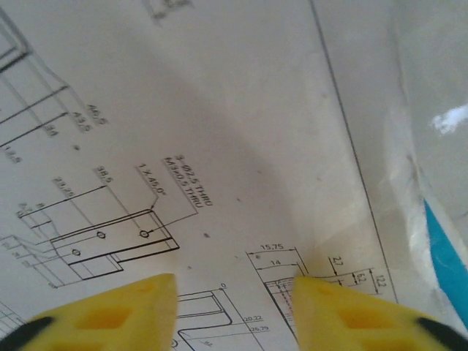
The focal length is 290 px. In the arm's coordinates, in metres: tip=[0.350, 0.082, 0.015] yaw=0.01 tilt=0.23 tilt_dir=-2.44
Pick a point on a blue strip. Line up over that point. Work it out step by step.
Blue strip: at (447, 256)
Spot straight below the gripper: (237, 282)
Offset right in the image ≈ 0.056 m
Offset up in the image ≈ 0.022 m
Image right, in the arm's axes = (cos(yaw), sin(yaw)) = (cos(0.01), sin(0.01)) = (1.000, 0.010)
Image up, in the arm's axes = (-sin(yaw), cos(yaw)) = (-0.010, 1.000)
Move = offset right × image right + offset up × image up = 0.056 × (1.000, 0.010) + 0.022 × (-0.010, 1.000) = (0.056, 0.023) m
Target = tip + move = (0.350, 0.082) + (0.056, 0.023) = (0.406, 0.105) m
Length of the move = √(0.056² + 0.023²) = 0.061 m
Lined up already (within 0.02 m)? 0.061 ≥ 0.02, so no
